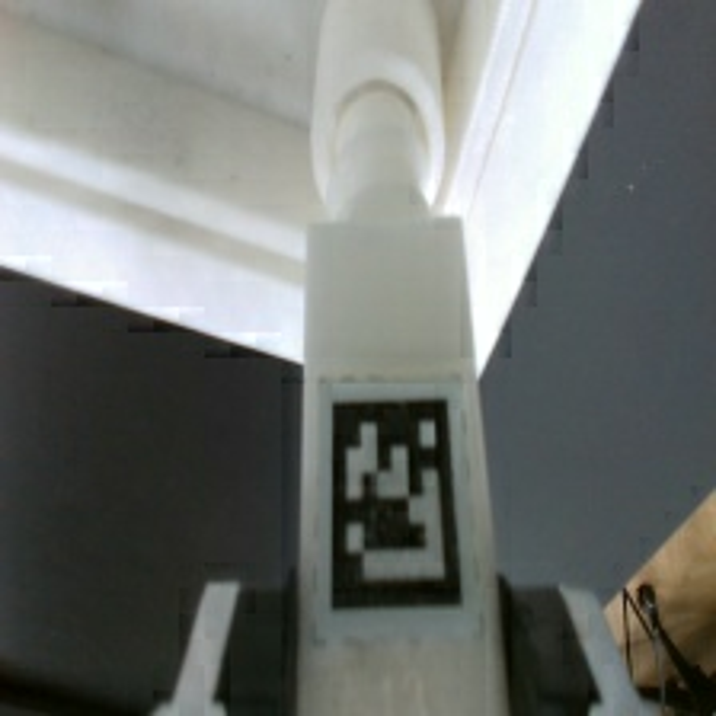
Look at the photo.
which is nearer, the surface at 458,177 or the surface at 151,535
the surface at 458,177

If you stretched a string from the surface at 458,177 straight to the surface at 222,551, how long would it be? Round it.
approximately 21 centimeters

Report the depth value at the surface at 78,49. Round it.
approximately 14 centimeters

Order the surface at 260,372 and the surface at 222,551 by distance to the camera: which is closest?
the surface at 260,372

What's the straight distance from the surface at 78,49 over to the surface at 599,356? Round it.
approximately 19 centimeters

How far would I have to move to get from the surface at 260,372 to the surface at 669,292 in a straight line? Round it.
approximately 16 centimeters

i need the depth for the surface at 669,292
Round it.
approximately 19 centimeters

What is the distance between the camera and the surface at 599,356? Round it.
approximately 20 centimeters

